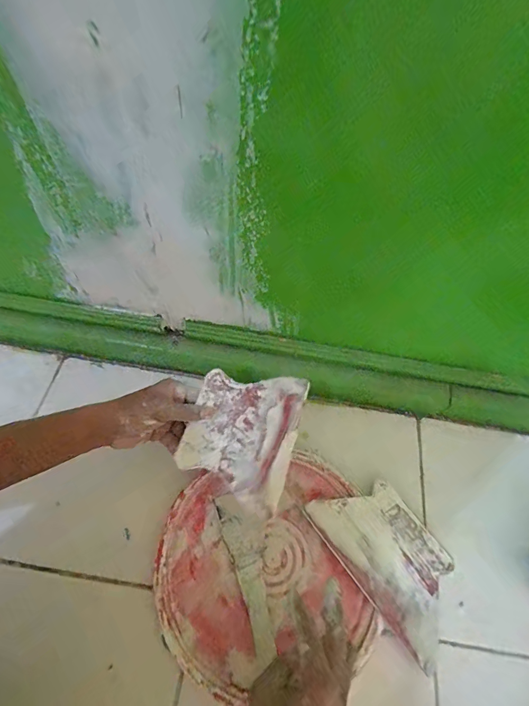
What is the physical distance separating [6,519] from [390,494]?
0.518 metres

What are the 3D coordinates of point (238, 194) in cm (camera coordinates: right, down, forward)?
(-2.5, -15.6, 36.5)

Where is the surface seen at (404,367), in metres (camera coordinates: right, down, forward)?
(0.213, 0.022, 0.564)

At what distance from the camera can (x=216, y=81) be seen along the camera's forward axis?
0.926 ft

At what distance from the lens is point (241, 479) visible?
435 millimetres

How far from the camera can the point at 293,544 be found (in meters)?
0.496

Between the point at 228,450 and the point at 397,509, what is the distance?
0.844 feet

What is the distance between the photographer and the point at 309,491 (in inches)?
20.67

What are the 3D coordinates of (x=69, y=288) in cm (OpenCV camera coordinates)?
(-27.9, -9.3, 53.2)

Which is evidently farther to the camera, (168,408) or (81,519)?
(81,519)

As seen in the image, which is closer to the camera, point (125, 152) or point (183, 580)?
point (125, 152)

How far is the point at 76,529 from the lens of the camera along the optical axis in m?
0.506

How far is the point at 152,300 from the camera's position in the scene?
0.534 metres

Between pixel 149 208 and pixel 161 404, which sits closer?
pixel 149 208

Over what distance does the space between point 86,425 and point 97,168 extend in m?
0.270

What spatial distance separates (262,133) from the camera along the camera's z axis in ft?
1.023

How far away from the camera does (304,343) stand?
55.7cm

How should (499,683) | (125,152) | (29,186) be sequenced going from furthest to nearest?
1. (499,683)
2. (29,186)
3. (125,152)

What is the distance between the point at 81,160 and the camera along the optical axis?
364 millimetres

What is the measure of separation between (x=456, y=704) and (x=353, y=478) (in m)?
0.267

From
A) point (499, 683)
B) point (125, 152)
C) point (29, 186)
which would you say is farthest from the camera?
point (499, 683)

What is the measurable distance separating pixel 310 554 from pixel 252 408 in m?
0.210

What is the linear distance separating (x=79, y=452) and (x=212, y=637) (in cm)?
27.1
